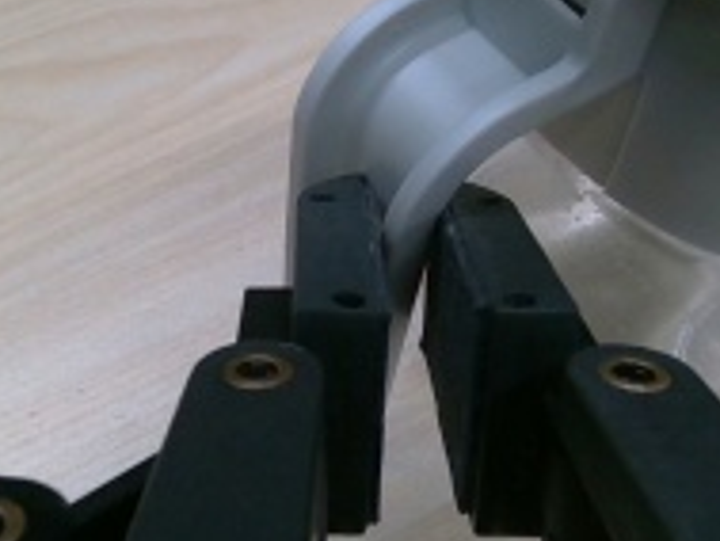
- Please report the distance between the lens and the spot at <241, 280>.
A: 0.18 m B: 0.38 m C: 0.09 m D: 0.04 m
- A
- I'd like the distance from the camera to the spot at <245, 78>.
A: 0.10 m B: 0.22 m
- B
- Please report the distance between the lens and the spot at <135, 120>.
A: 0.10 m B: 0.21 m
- B
